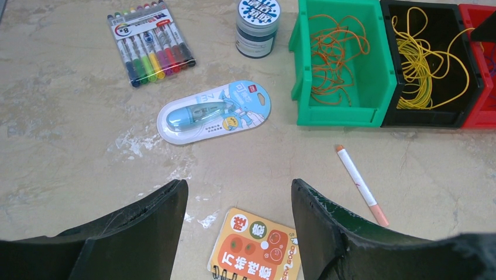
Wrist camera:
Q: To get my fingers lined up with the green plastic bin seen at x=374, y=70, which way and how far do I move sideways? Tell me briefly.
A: Best guess: 18.2 cm right.
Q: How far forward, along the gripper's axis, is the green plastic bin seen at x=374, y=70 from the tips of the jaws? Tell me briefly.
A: Approximately 23.2 cm.
